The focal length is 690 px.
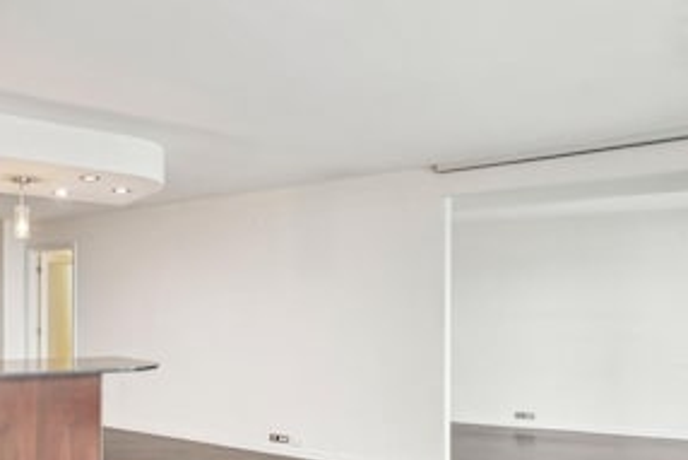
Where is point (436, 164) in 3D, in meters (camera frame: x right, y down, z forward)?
(0.65, -0.47, 5.72)

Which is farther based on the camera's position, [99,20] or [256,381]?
[256,381]

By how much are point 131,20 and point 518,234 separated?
265 inches

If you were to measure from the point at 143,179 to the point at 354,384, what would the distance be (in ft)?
8.59

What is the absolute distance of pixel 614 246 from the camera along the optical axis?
8.46 meters

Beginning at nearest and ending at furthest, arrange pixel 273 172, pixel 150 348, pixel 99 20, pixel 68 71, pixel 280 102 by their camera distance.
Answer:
1. pixel 99 20
2. pixel 68 71
3. pixel 280 102
4. pixel 273 172
5. pixel 150 348

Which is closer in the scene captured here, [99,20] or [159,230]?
[99,20]

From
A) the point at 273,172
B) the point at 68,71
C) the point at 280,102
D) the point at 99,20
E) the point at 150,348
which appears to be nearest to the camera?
the point at 99,20

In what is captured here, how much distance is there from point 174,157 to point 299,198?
5.39ft

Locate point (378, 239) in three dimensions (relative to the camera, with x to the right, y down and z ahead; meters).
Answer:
(0.24, 0.10, 6.02)

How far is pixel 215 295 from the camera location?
6814 millimetres

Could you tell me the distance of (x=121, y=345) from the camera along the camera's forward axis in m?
7.37

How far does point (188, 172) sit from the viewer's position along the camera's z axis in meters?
5.56

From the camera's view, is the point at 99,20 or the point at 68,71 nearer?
the point at 99,20

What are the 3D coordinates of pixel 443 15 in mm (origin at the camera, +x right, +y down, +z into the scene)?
(349, -819, 2988)

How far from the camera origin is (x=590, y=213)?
28.0ft

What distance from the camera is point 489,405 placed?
857 cm

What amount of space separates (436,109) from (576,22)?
1.16 meters

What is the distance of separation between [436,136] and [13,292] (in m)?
5.55

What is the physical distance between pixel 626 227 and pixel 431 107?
4981 millimetres

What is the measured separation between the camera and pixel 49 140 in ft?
12.9

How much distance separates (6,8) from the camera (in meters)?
2.55

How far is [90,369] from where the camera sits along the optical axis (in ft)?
13.8
